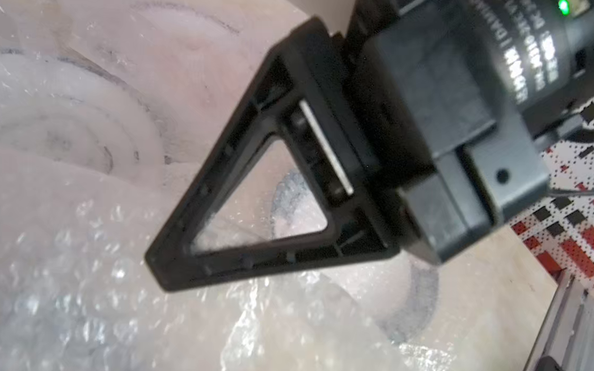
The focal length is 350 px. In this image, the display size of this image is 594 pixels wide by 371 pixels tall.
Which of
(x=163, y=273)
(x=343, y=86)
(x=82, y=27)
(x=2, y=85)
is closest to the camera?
(x=343, y=86)

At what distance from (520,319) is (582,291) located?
7.45 inches

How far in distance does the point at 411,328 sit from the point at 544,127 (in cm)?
29.7

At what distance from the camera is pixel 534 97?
0.318 feet

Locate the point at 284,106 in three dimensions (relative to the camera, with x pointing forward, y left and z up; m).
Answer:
(0.110, 0.003, 0.021)

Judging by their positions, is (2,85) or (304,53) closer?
(304,53)

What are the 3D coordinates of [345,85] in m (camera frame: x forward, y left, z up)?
(0.103, -0.014, 0.026)

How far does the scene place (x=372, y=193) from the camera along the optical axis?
104mm

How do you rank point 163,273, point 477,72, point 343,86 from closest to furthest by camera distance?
point 477,72 → point 343,86 → point 163,273

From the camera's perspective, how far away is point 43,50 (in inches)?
14.18

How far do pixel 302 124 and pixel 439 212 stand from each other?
4.9 centimetres

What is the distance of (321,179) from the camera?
0.370 ft

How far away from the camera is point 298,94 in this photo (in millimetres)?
108

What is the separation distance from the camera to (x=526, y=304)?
0.459m

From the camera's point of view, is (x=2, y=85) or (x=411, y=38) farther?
(x=2, y=85)

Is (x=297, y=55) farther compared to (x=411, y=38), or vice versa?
(x=297, y=55)

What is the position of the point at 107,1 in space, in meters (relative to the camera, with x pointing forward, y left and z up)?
(0.445, 0.215, 0.194)

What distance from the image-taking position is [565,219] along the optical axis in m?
0.547

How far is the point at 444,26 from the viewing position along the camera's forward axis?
0.080 m

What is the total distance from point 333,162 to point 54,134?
29.6 centimetres

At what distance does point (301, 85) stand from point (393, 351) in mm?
296

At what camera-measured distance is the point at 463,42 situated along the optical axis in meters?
0.079

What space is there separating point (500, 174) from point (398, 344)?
301 mm
